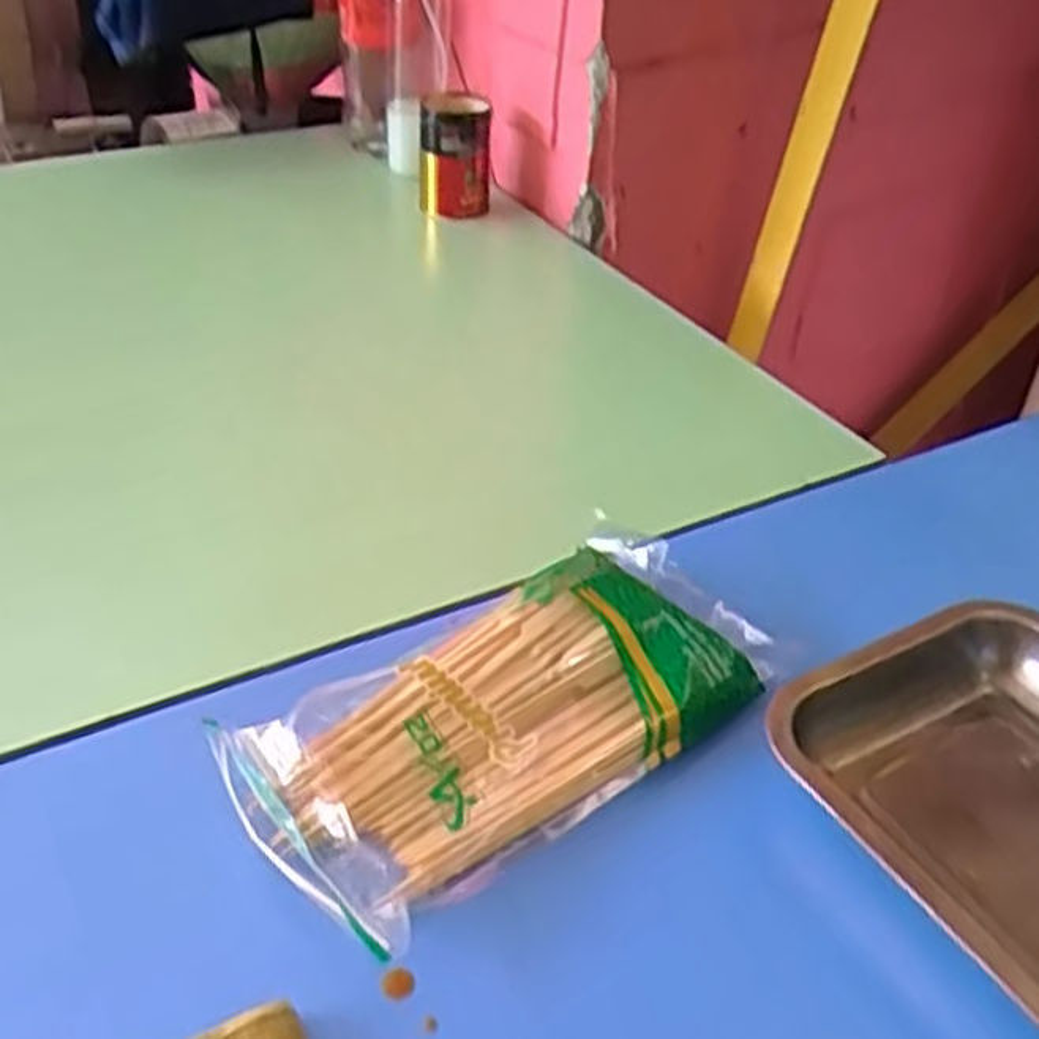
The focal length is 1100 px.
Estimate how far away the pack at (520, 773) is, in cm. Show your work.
Edges: (270, 864), (676, 573)
Actual span: about 23.9 cm
Apparent span = sqrt((676 - 270)^2 + (864 - 573)^2) = 500 px
Depth = focal length * actual span / apparent span = 1100 * 23.9 / 500 = 52.6 cm
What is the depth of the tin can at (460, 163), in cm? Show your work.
Edges: (456, 91), (454, 219)
Actual span: about 11.9 cm
Apparent span = sqrt((456 - 454)^2 + (219 - 91)^2) = 128 px
Depth = focal length * actual span / apparent span = 1100 * 11.9 / 128 = 102.3 cm
